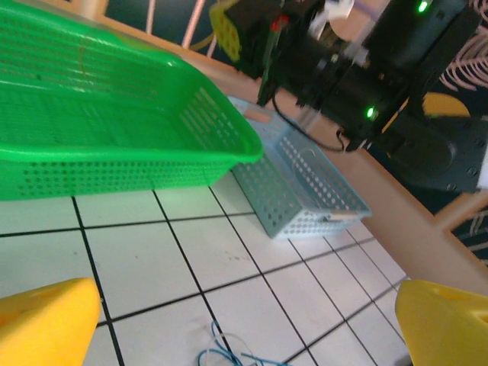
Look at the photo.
Relative position in the image: is the green basket at column 102, row 114 right or left of the light blue basket at column 277, row 191? Return JSON.
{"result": "left"}
relative to the green basket at column 102, row 114, is the light blue basket at column 277, row 191 down or up in the photo
Return JSON.
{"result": "down"}
